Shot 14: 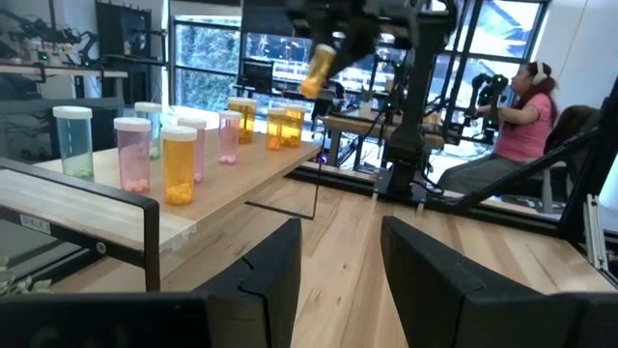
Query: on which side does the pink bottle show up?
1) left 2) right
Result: 1)
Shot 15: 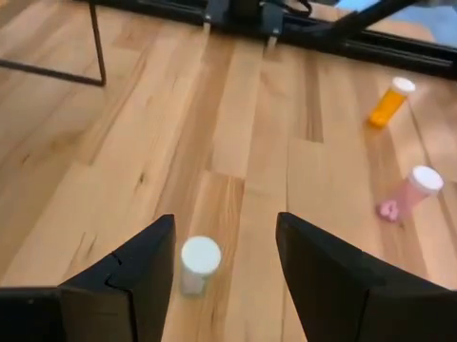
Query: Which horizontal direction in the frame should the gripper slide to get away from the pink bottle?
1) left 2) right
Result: 1)
